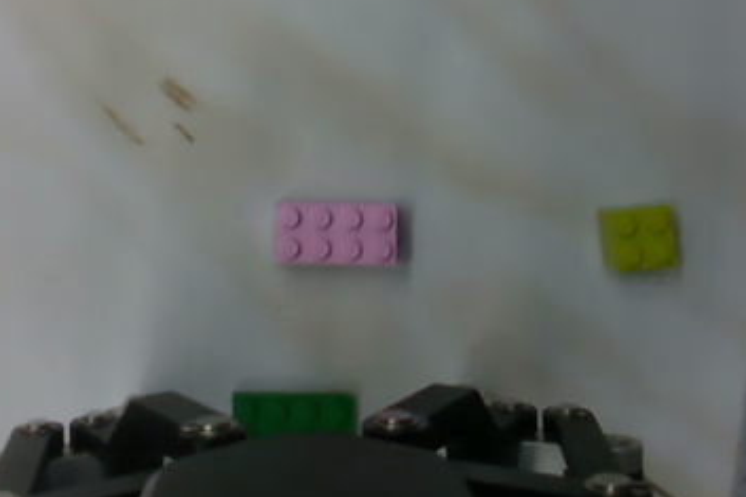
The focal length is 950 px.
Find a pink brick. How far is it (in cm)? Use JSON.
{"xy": [341, 233], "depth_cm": 24.9}
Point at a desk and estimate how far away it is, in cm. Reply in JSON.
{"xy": [62, 81], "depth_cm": 25.8}
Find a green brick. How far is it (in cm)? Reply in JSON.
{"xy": [292, 413], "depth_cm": 25.3}
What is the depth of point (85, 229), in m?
0.257
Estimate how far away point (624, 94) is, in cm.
25.9
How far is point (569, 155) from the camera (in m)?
0.259
